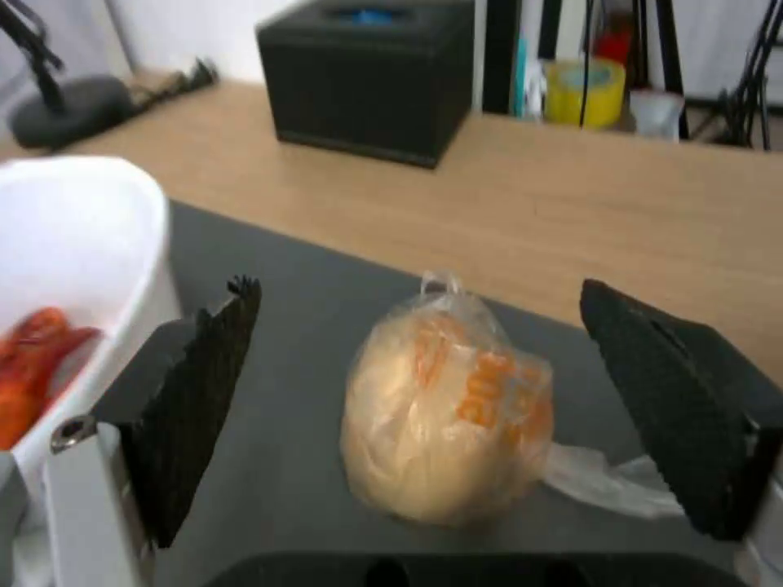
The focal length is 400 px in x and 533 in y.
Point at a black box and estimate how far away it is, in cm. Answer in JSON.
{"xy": [371, 80], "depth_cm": 36.7}
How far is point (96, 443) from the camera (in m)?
0.066
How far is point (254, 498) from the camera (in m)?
0.195
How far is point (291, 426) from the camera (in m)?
0.217
